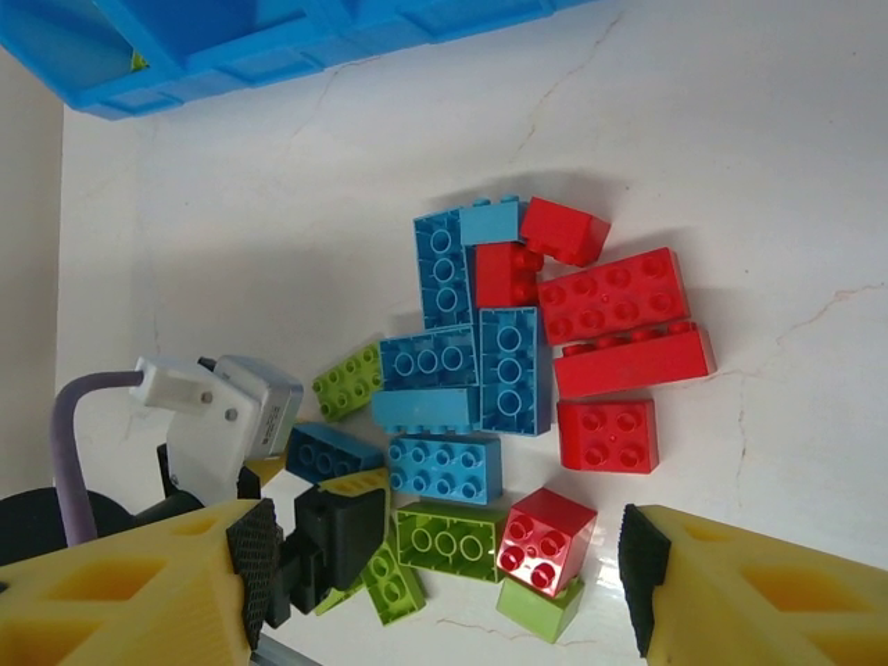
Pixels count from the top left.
To get the green brick at 441,537 sliding toward the red lego at 633,292, which side of it do I hit, right or left, camera view? -> left
If the image were wrongly displayed as its mirror image, which way would one look from the light blue lego at 461,471 to find the red lego at 633,292, right or left? -> left
